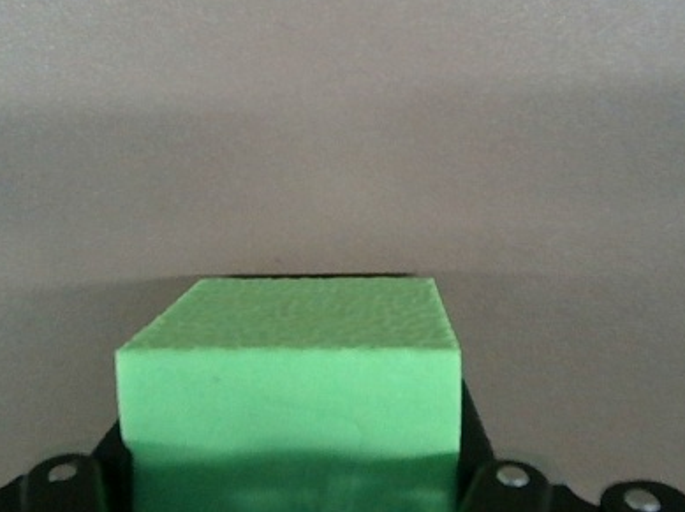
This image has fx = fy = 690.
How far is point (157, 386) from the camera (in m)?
0.116
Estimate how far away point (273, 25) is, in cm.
16.9
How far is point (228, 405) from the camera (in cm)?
11.6
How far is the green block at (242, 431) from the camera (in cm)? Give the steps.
Real size ≈ 5.8 cm
Opposite edges: (124, 431), (458, 431)
Apparent size = 458 - 124 = 334 px
Depth = focal length * real size / apparent size = 690 * 5.8 / 334 = 12.0 cm
